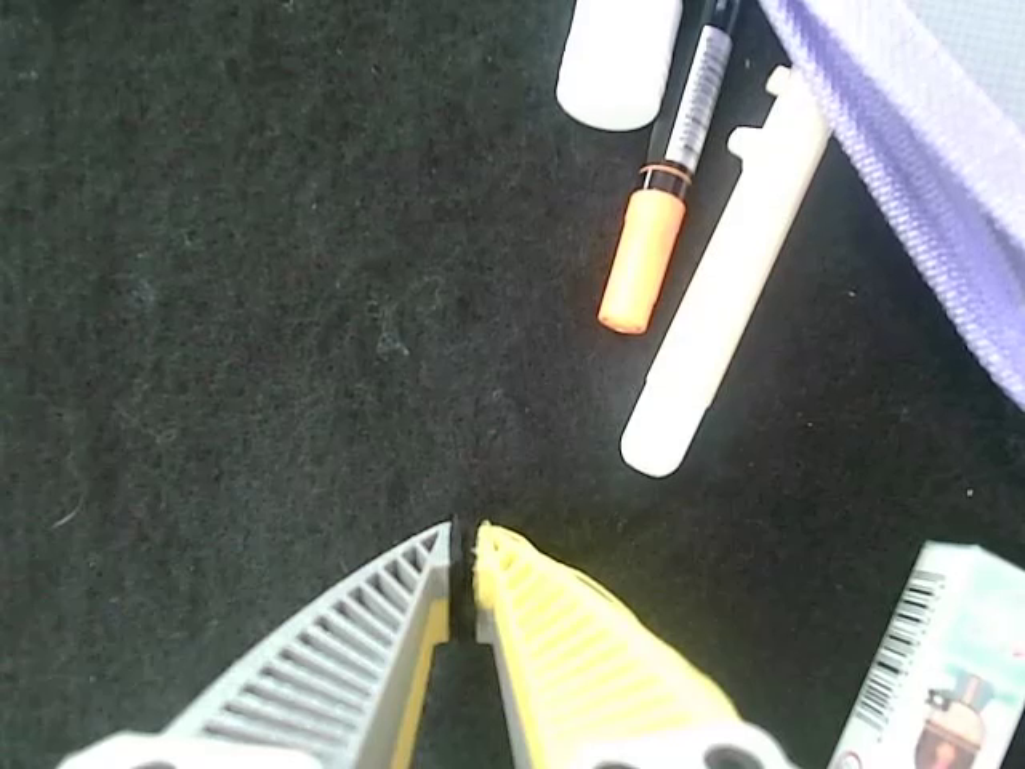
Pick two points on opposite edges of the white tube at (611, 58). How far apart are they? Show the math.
Real size ≈ 2.2 cm
Endpoints: (564, 48), (668, 71)
Size in the image = √((668 − 564)² + (71 − 48)²) = 107 px
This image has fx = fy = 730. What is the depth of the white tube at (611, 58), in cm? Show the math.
Depth = focal length × real size ÷ size in the image = 730 × 2.2 ÷ 107 = 15.0 cm
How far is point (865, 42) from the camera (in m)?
0.14
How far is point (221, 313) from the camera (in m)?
0.15
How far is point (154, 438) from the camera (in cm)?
14.8
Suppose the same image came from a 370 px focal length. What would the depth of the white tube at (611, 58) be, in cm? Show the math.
Depth = focal length × real size ÷ size in the image = 370 × 2.2 ÷ 107 = 7.6 cm
